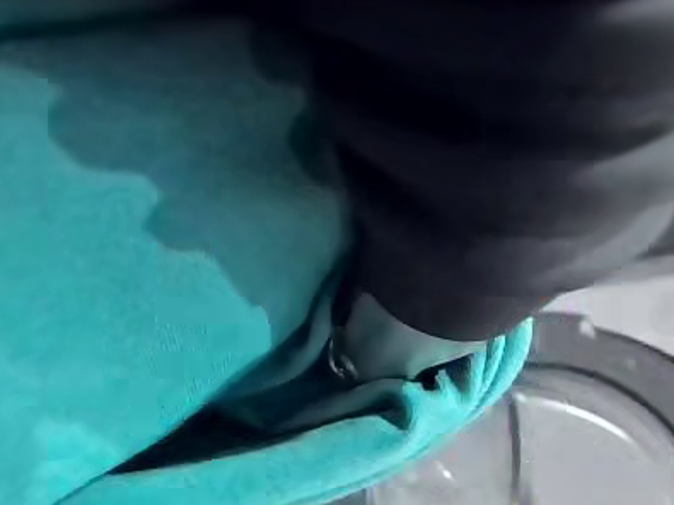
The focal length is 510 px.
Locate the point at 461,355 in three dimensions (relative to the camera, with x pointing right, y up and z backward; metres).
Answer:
(0.020, -0.017, -0.086)

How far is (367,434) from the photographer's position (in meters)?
0.075

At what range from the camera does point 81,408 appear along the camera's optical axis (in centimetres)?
7.4

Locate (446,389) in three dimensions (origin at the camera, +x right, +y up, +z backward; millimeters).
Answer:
(17, -22, -84)

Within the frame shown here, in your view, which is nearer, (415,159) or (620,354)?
(415,159)

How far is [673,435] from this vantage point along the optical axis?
51.6 centimetres

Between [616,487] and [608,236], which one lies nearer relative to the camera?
[608,236]

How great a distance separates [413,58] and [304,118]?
23mm

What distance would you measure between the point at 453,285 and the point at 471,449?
589 mm

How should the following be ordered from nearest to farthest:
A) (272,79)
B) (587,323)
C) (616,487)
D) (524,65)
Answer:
(524,65) < (272,79) < (616,487) < (587,323)

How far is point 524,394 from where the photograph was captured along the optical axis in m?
0.605

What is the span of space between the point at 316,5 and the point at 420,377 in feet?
0.185

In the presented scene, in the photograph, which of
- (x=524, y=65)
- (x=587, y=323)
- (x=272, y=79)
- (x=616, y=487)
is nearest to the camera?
(x=524, y=65)

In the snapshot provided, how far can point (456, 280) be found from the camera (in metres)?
0.067

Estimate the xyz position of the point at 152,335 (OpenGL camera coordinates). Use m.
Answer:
(-0.026, -0.011, -0.069)

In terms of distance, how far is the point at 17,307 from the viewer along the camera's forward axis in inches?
2.90

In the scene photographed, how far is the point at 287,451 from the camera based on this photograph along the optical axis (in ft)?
0.248

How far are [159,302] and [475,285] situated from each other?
0.042 m

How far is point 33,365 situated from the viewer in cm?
7.4

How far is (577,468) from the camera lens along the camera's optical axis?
0.538 m

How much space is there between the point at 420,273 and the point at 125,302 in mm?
42

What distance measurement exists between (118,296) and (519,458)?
0.585 meters
